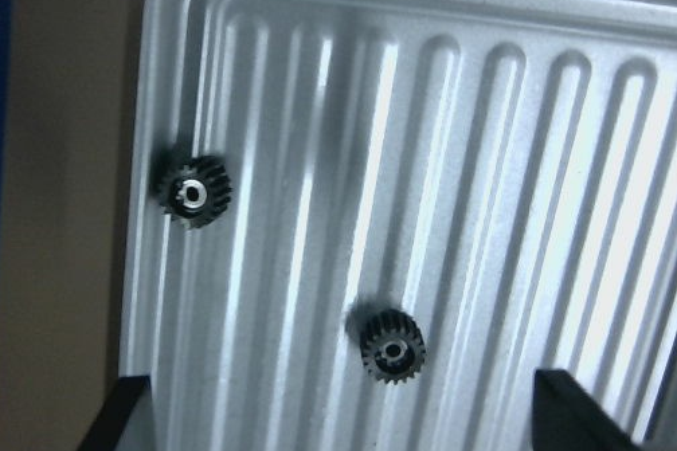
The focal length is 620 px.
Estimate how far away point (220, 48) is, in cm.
19.6
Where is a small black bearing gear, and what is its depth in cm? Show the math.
Pixel: (392, 344)
Endpoints: (376, 316), (406, 377)
Apparent size = √((406 − 376)² + (377 − 316)²) = 68 px
Actual size ≈ 2.2 cm
Depth = focal length × actual size ÷ apparent size = 620 × 2.2 ÷ 68 = 20.1 cm
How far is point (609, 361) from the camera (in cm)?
21.8
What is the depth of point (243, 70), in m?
0.20
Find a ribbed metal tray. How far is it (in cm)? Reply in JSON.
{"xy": [465, 134], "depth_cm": 20.0}
